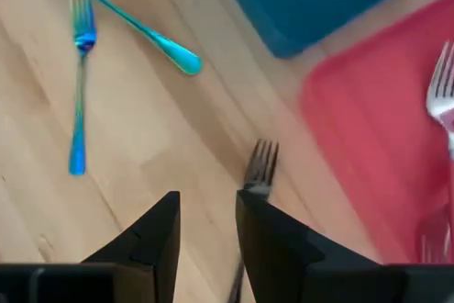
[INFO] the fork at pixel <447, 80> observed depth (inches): 10
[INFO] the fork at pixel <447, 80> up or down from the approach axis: up
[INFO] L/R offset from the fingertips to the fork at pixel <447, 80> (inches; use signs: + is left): -9
